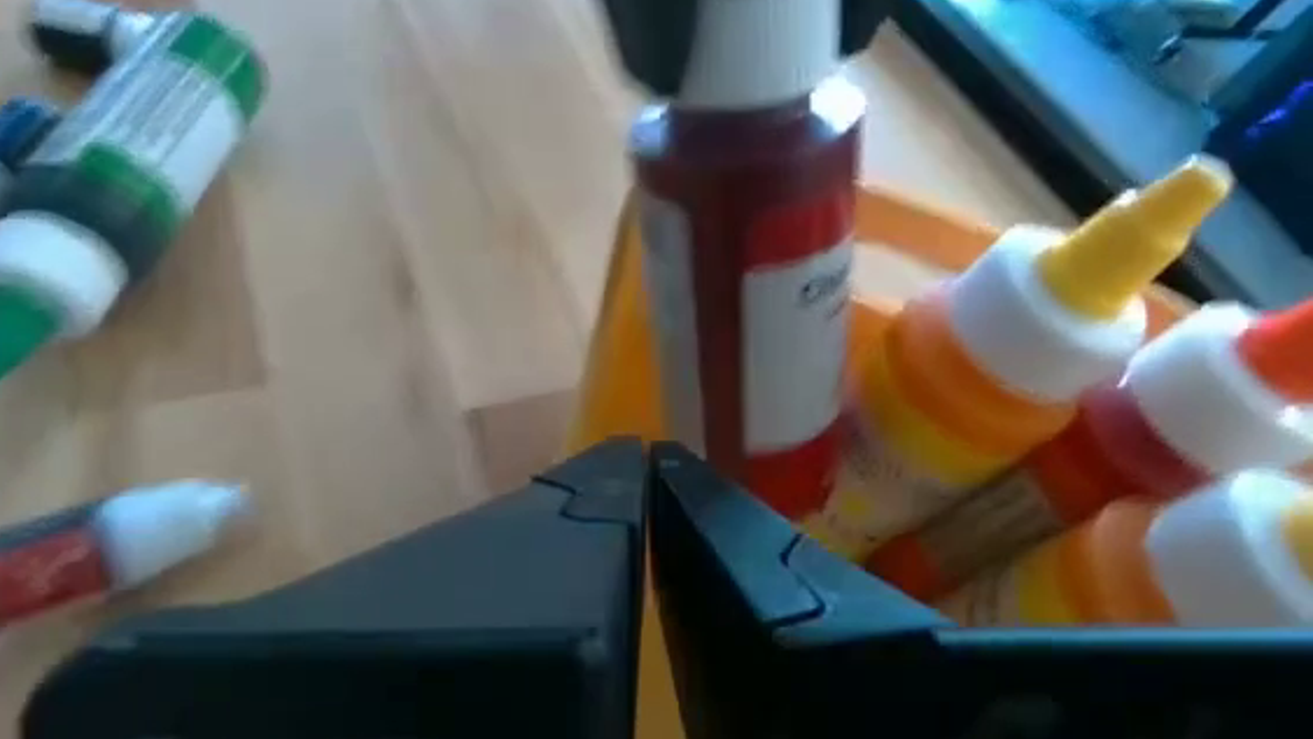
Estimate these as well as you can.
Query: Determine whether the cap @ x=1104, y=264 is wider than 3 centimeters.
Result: no
